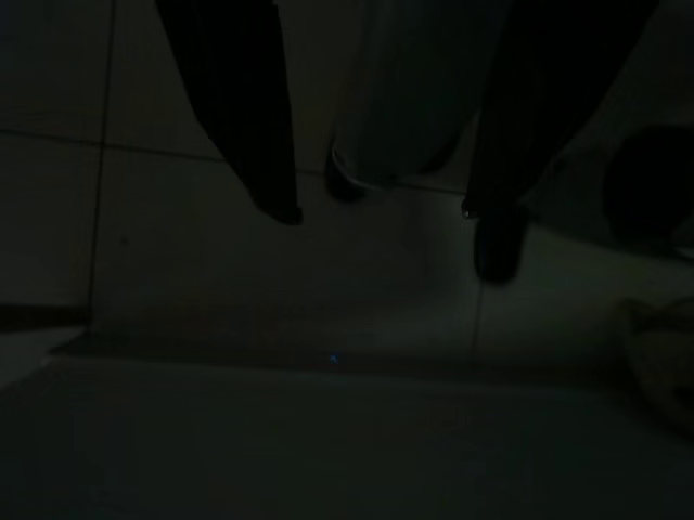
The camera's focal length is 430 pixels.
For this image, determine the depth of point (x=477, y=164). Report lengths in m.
0.097
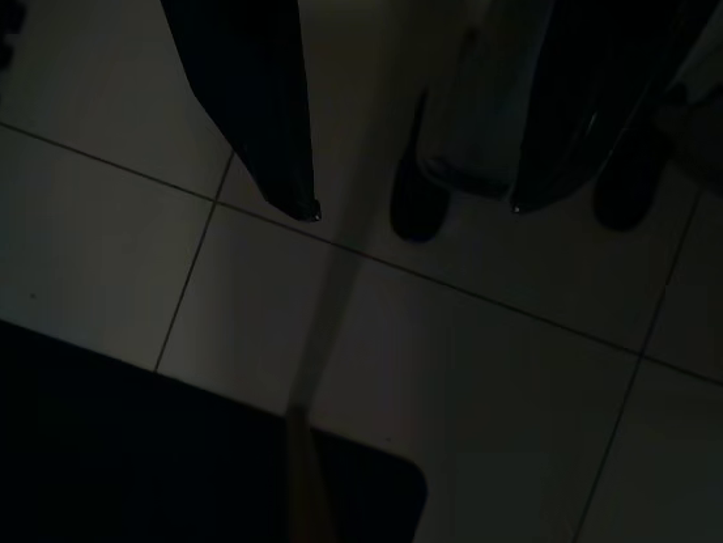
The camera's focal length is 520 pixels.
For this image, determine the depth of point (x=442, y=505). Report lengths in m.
0.667
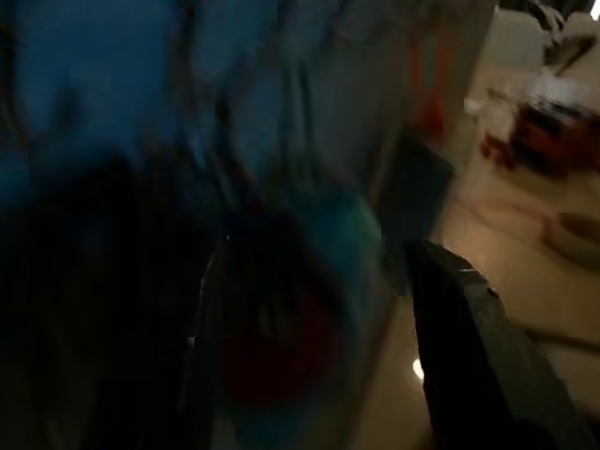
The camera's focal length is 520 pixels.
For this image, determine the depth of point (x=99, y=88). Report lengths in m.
0.100
